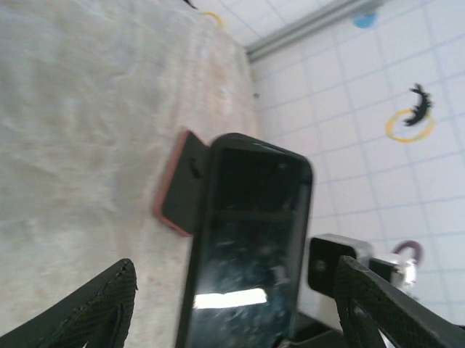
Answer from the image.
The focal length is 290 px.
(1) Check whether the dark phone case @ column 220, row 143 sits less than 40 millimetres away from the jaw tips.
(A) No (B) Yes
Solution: A
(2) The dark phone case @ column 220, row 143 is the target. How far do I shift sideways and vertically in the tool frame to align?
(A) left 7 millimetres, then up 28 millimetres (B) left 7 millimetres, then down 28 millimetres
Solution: A
